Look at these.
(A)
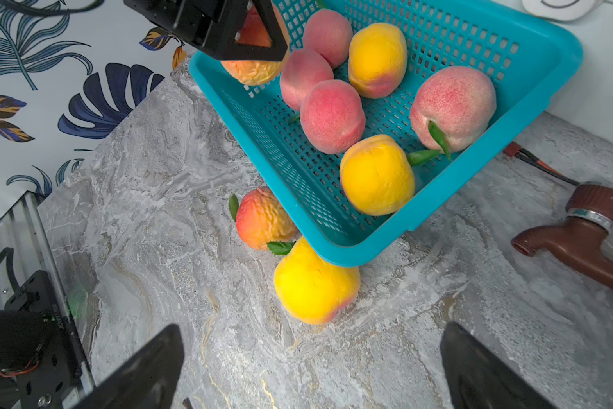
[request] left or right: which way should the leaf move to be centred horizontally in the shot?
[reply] left
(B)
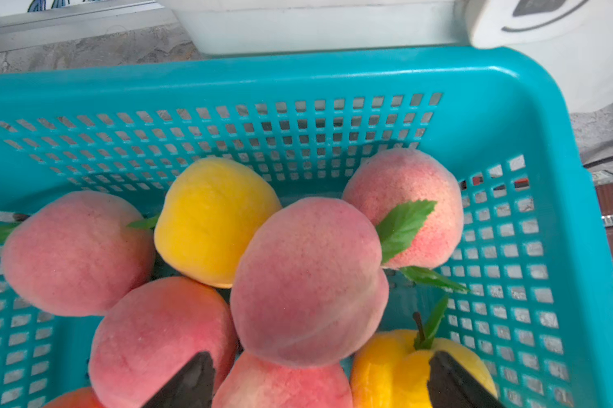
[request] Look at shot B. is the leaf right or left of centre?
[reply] right
